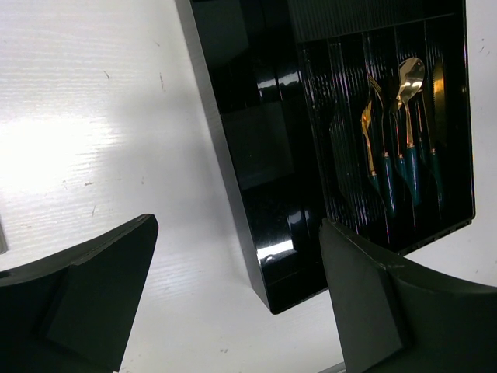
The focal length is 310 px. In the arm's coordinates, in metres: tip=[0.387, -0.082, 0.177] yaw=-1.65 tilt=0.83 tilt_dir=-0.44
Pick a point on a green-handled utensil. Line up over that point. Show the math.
Green-handled utensil: at (387, 170)
Going straight down, the gripper lands at: (183, 187)
Offset right in the image: about 0.241 m
Offset up in the image: about 0.015 m
Image right, in the arm's axes = (cos(yaw), sin(yaw)) = (cos(-1.65), sin(-1.65)) = (-0.079, -0.997)
Image up, in the arm's axes = (-sin(yaw), cos(yaw)) = (0.997, -0.079)
Move = offset right * image right + offset up * image up = 0.241 * (-0.079, -0.997) + 0.015 * (0.997, -0.079) = (-0.004, -0.241) m
Target = tip + move = (0.387, -0.082) + (-0.004, -0.241) = (0.383, -0.323) m
Distance to move = sqrt((-0.004)^2 + (-0.241)^2) = 0.241 m
Lined up to begin with (within 0.02 m)? 0.241 >= 0.02, so no
